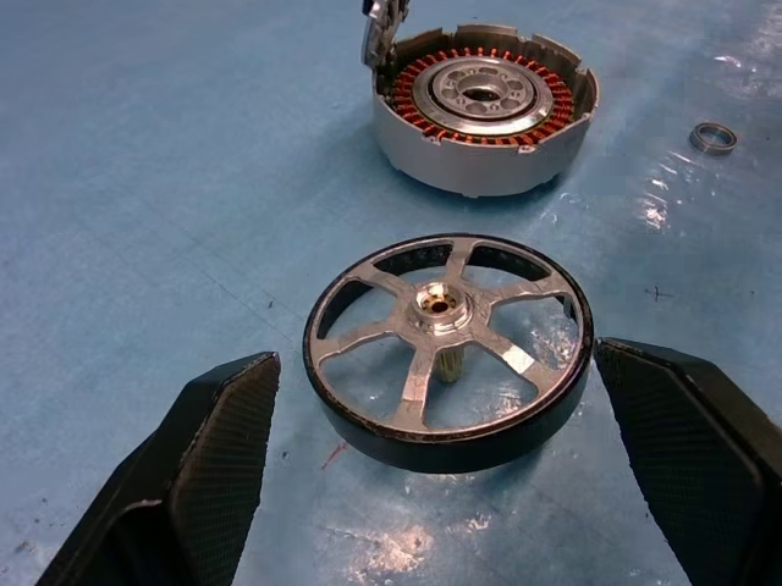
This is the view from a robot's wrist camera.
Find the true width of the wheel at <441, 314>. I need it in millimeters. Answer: 75 mm.
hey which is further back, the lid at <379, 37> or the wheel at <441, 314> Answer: The lid.
